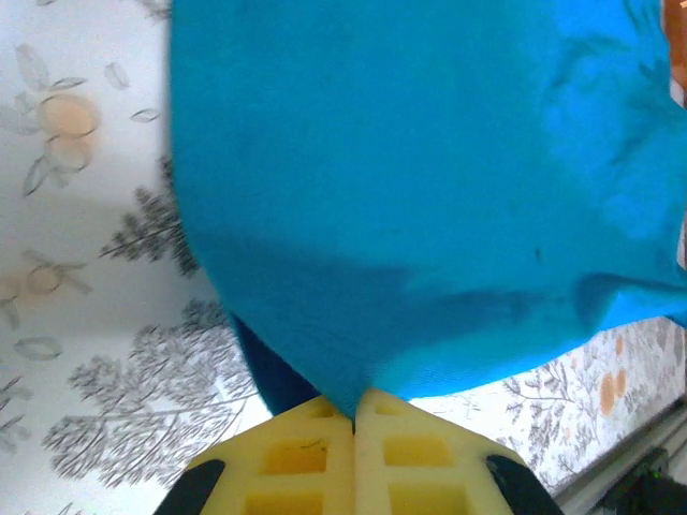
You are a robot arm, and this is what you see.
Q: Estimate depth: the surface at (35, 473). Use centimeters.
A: Around 10.4 cm.
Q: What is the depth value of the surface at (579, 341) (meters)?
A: Close to 0.292 m.
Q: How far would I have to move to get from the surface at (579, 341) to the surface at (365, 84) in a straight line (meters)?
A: Around 0.233 m.
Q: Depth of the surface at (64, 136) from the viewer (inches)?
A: The surface at (64, 136) sits about 4.3 in away.
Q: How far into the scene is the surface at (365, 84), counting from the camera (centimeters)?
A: 18.1 cm, roughly.
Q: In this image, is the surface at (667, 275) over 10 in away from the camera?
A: Yes.
